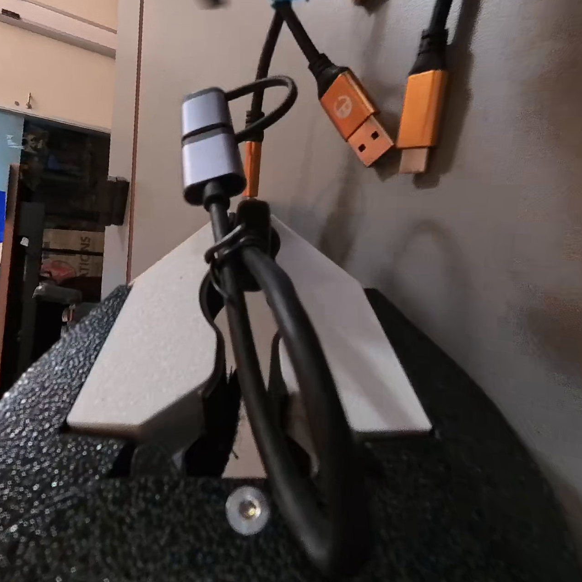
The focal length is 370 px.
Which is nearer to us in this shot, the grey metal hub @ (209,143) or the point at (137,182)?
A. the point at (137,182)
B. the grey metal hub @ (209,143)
B.
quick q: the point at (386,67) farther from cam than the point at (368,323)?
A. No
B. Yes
B.
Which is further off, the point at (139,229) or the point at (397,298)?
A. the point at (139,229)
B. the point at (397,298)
A.
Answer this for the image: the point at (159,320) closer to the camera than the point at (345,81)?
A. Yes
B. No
A.
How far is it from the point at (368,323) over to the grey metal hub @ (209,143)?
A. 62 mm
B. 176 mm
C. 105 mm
A.
